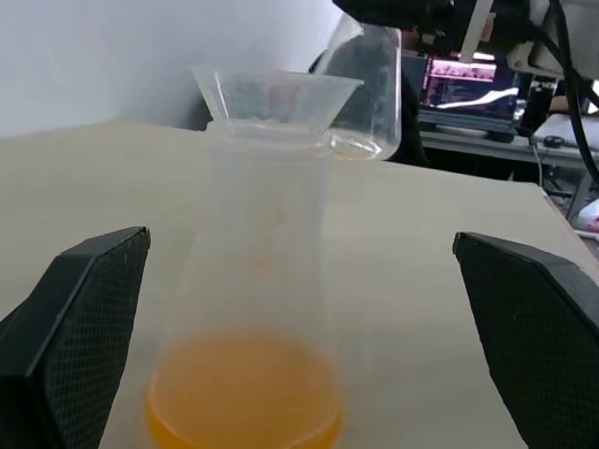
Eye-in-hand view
Which one is deeper in the image, point [562, 296] or point [454, 58]?
Answer:
point [454, 58]
how far point [324, 447] from point [454, 58]
Measure in inches.
Answer:
10.1 in
camera to point [442, 32] distance pls
Measure in inches.
Answer:
11.7 in
Estimate how far point [399, 25] lies from point [585, 43] in the physical scene. Measure in inches.
Answer:
4.5 in
From where the camera sits, does point [399, 25] lie nearer than point [324, 447]? Answer yes or no.
Answer:
no
Tell me the distance from the viewpoint to point [537, 427]. Measure in inches.
Answer:
2.9 in
Please tell me the depth of point [585, 43] as seen from the camera. Measure in inches.
Answer:
11.4 in
